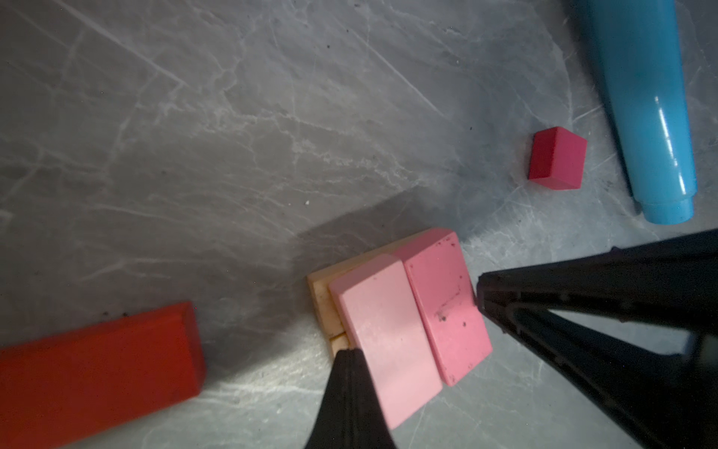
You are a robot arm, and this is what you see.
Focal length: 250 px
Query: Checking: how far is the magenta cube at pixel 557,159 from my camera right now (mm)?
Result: 155 millimeters
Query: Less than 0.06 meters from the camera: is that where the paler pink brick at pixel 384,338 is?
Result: No
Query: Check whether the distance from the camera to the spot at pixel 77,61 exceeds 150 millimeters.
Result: No
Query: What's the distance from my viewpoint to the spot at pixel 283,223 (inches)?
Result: 4.5 inches
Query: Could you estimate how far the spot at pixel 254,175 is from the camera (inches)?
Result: 4.3 inches
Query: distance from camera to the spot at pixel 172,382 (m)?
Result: 0.088 meters
